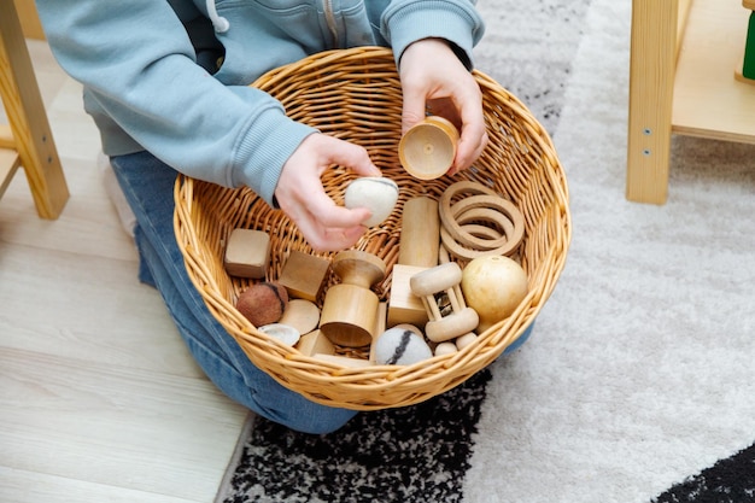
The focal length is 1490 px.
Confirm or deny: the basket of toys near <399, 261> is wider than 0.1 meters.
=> Yep
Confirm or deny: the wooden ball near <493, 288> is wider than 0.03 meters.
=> Yep
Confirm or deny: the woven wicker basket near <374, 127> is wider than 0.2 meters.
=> Yep
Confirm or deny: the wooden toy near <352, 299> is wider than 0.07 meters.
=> Nope
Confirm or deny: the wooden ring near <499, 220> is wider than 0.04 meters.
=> Yep
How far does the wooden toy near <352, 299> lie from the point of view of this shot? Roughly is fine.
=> ~130 centimeters
